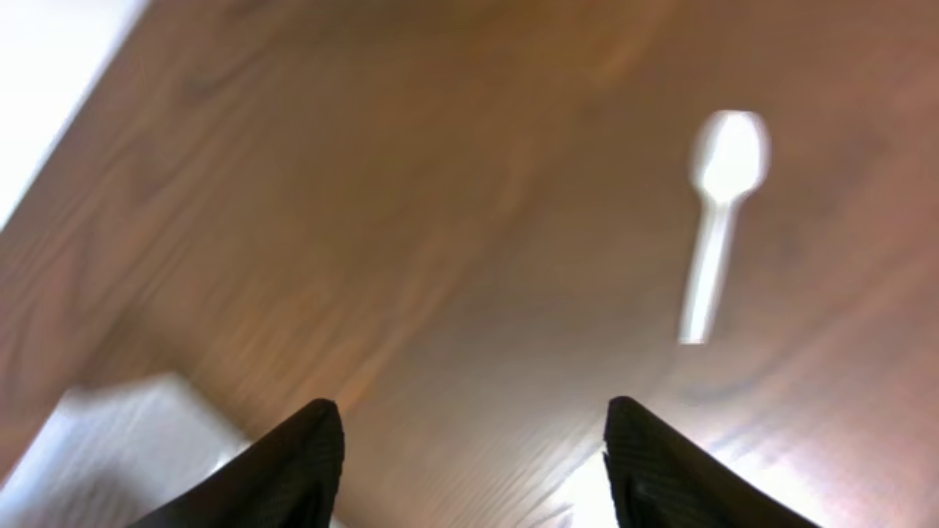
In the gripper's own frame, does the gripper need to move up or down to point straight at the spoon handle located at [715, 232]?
down

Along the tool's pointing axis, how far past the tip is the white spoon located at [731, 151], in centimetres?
around 26.8 centimetres

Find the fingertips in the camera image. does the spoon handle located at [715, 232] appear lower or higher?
higher

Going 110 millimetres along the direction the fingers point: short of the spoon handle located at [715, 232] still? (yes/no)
yes

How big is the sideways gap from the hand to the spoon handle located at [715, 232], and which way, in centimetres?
17.8 centimetres to the right

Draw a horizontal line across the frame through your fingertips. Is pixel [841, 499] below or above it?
below

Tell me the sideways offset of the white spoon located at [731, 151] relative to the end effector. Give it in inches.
7.4 inches to the right

